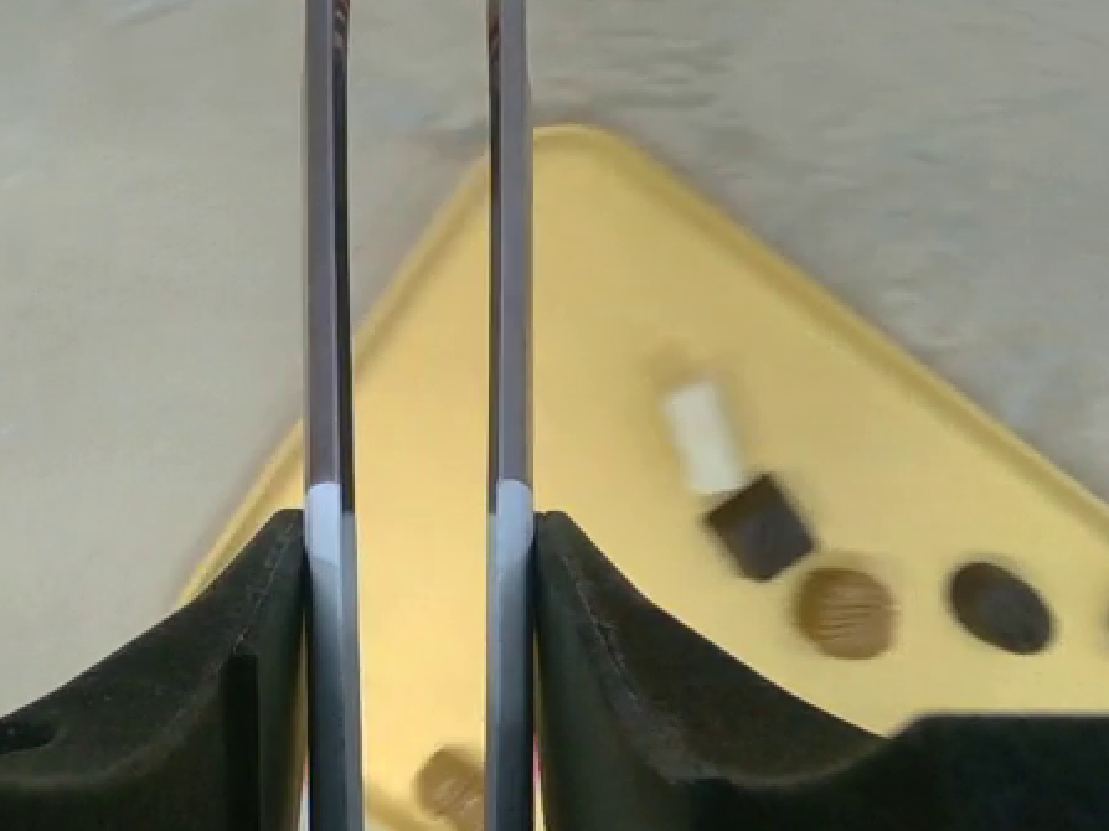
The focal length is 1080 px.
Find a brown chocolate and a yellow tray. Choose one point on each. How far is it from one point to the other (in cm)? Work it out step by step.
Brown chocolate: pixel (842, 601), depth: about 34.1 cm
Yellow tray: pixel (666, 293), depth: about 33.3 cm
Offset in the image plane: about 11.2 cm
Depth offset = 34.1 - 33.3 = 0.8 cm
Distance = sqrt(offset in the image plane^2 + depth offset^2) = sqrt(11.2^2 + 0.8^2) = 11.2 cm
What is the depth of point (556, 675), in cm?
10.3
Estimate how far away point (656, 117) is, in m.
0.326
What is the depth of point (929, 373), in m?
0.332
